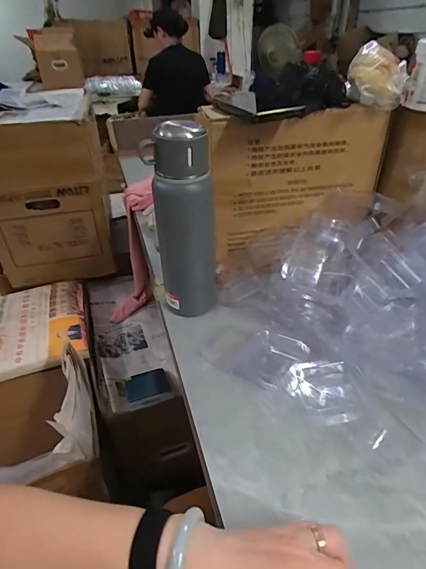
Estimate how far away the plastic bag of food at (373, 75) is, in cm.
49.2
